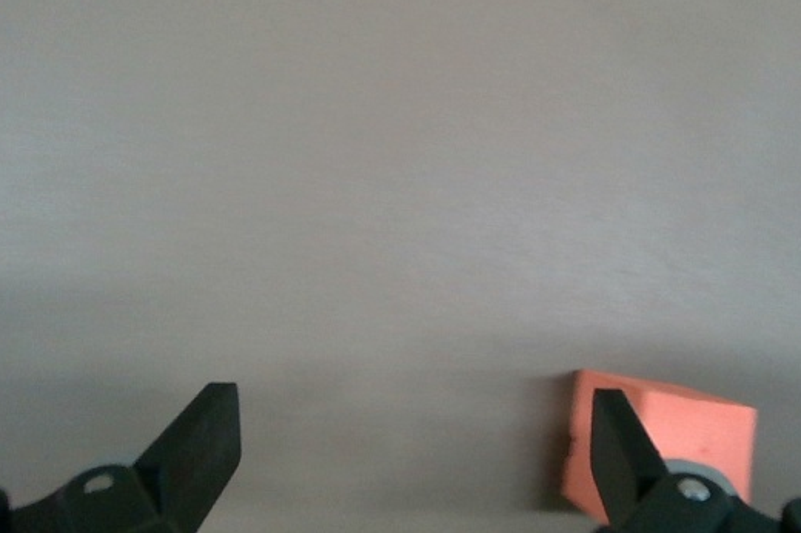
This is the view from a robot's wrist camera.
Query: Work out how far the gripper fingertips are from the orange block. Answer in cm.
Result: about 14.8 centimetres
